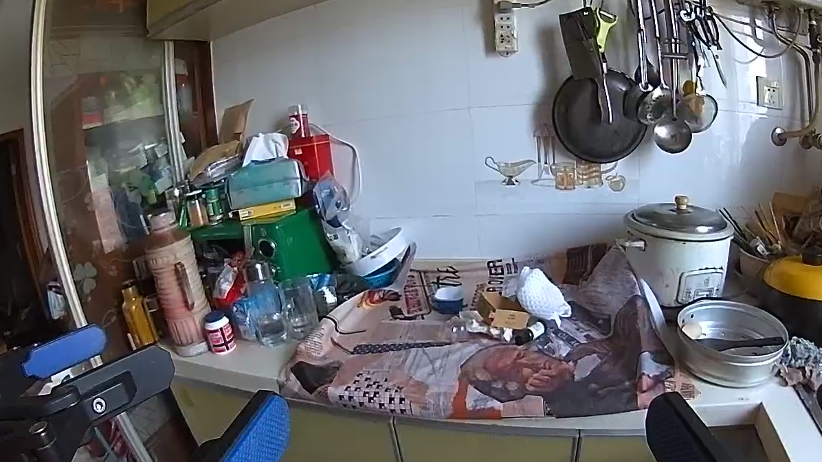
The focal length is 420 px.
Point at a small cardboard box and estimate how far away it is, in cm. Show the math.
Position in the image: (502, 312)
Edge pixels: (477, 307), (528, 314)
Size in pixels = sqrt((528 - 477)^2 + (314 - 307)^2) = 51 px
True size: about 10.3 cm
Depth = focal length * true size / size in pixels = 420 * 10.3 / 51 = 84.8 cm
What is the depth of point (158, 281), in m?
0.771
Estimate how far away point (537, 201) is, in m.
1.099
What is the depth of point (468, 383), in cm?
71.7
